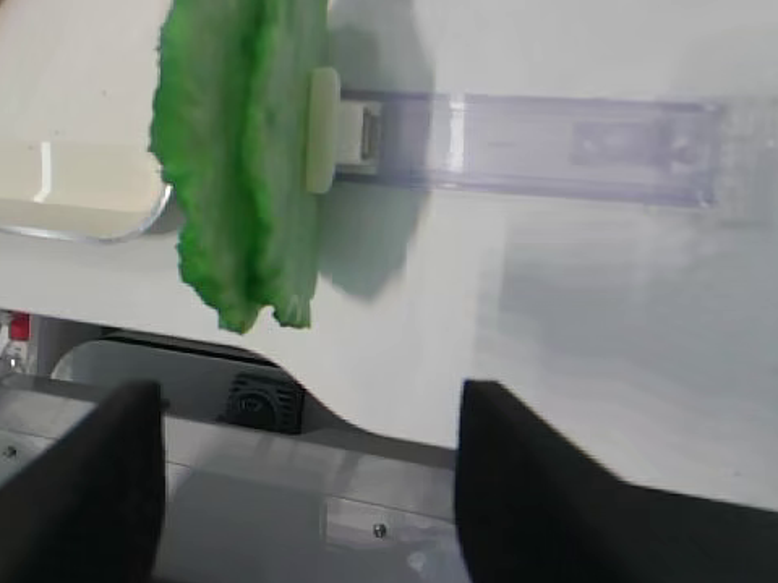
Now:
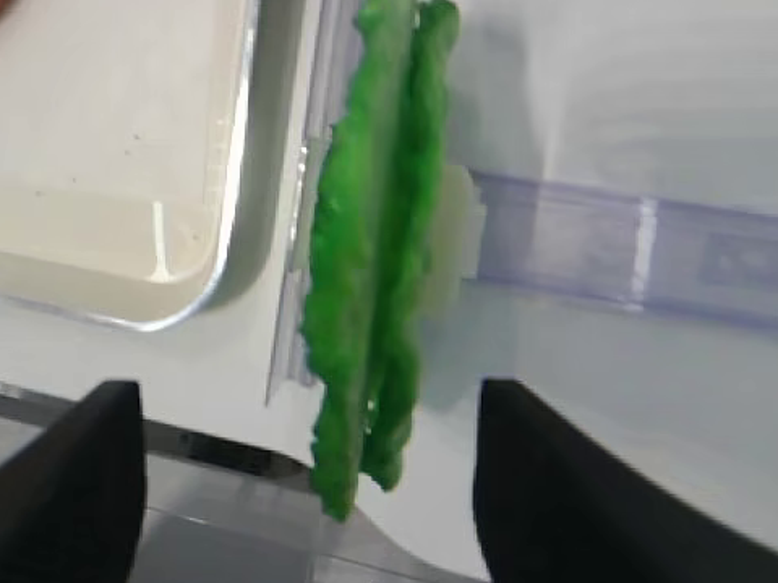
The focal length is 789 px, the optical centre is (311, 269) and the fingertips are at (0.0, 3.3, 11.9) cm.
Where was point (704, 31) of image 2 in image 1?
out of view
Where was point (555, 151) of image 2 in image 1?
[442, 68]
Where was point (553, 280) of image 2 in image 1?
[443, 175]
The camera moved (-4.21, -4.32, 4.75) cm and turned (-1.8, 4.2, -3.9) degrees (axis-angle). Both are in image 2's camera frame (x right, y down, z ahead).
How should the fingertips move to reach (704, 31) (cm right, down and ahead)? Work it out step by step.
Same point in image 1: out of view, so can't triangulate
Depth ≈ 22.4 cm
Right of the camera ≈ 11.0 cm
Down from the camera ≈ -6.7 cm
Offset = (right, down, depth) − fingertips = (11.0, -6.7, 22.4) − (0.0, 3.3, 11.9) = (11.0, -10.0, 10.5) cm
Between the fingers? no
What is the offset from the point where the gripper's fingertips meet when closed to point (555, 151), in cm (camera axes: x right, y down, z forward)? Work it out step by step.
Same point in image 1: (442, 68)
Lens distortion: small
Without the rotation = (442, 68) rotated by (1.8, -4.2, 3.9) degrees = (398, 51)
Shift in x = 398 − 555 = -157 px
Pixels from centre = 398 − 311 = 87 px
Depth = (focal length × move right − pixels from centre × move ahead) ÷ shift = (789 × (-4.21) − 87 × 4.75) ÷ (-157) = (-3321.69 − 413.25) ÷ (-157) = -3734.94 ÷ (-157) = 23.8 cm
Right of the camera = (x − centre x) × depth ÷ focal length = (555 − 311) × 23.8 ÷ 789 = 7.4 cm
Down from the camera = (y − centre y) × depth ÷ focal length = (151 − 269) × 23.8 ÷ 789 = -3.6 cm
Offset = (right, down, depth) − fingertips = (7.4, -3.6, 23.8) − (0.0, 3.3, 11.9) = (7.4, -6.9, 11.9) cm
Between the fingers? no
